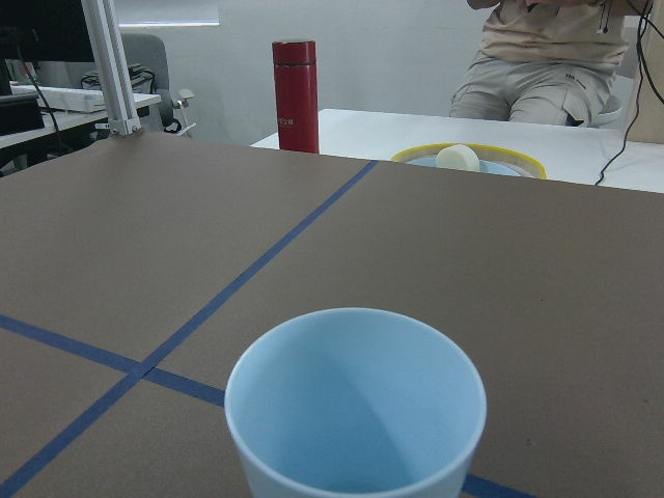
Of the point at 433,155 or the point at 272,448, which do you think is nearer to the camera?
the point at 272,448

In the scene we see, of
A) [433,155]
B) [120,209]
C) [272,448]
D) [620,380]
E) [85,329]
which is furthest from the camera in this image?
[433,155]

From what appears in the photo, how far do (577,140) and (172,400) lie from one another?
100.3 cm

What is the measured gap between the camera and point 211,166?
59.8cm

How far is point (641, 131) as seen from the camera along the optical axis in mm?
968

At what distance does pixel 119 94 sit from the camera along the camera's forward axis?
2.246ft

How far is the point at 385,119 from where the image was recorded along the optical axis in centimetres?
119.8

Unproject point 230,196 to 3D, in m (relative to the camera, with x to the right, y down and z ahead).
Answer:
(-0.107, -0.057, 0.509)

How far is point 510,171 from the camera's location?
0.711 meters

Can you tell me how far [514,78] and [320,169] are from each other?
0.974m

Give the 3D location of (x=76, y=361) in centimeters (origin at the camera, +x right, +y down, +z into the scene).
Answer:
(-15.3, 6.6, 28.8)

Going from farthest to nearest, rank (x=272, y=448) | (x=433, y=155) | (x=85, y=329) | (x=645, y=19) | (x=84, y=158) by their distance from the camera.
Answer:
(x=645, y=19) → (x=433, y=155) → (x=84, y=158) → (x=85, y=329) → (x=272, y=448)

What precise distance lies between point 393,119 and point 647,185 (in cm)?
59.2

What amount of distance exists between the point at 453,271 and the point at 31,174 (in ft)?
1.725

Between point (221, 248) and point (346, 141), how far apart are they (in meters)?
0.690

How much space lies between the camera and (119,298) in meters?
0.347

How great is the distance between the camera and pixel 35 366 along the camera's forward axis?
11.23 inches

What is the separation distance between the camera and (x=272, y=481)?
121 mm

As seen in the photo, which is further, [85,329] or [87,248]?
[87,248]

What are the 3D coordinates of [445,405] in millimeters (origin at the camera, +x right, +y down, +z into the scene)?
(39, 53, 165)

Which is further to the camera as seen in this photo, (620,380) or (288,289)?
(288,289)

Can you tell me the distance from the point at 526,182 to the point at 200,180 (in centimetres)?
36.2

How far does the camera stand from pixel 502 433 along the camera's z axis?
0.233 m
